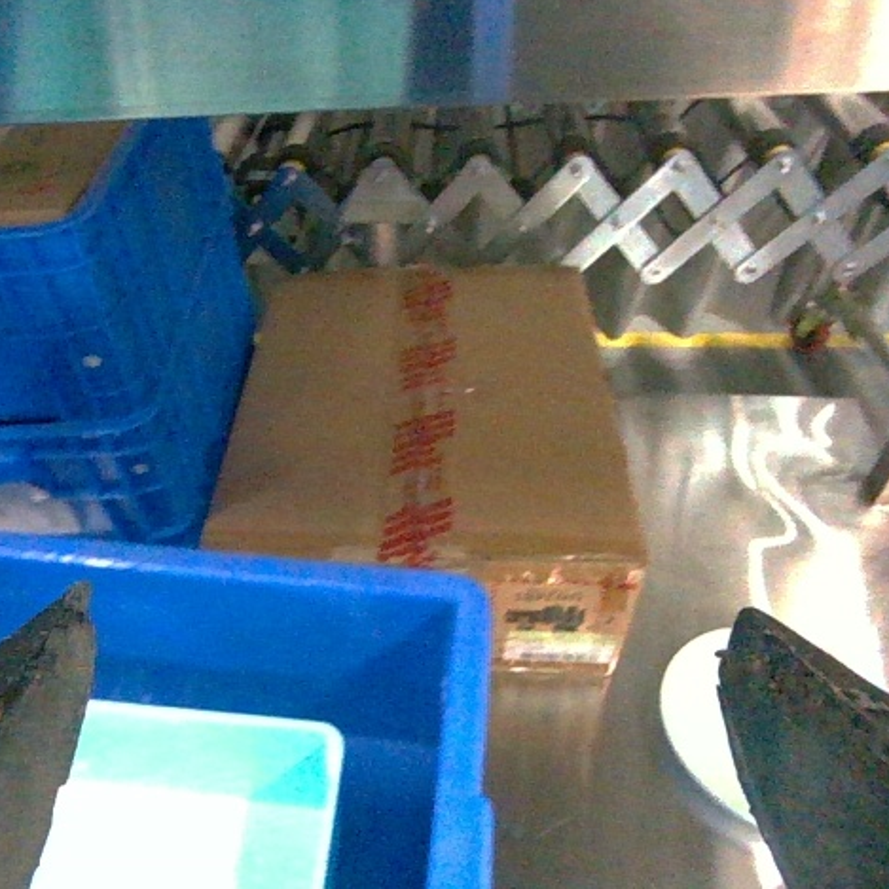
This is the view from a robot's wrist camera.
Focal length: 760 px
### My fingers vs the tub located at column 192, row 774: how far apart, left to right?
10.5 cm to the left

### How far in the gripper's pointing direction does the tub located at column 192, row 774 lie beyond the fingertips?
about 23.7 cm

